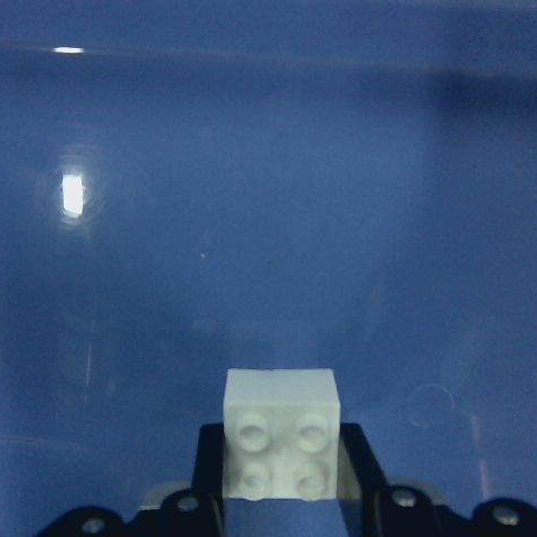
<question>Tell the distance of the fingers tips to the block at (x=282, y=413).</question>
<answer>2.2 centimetres</answer>
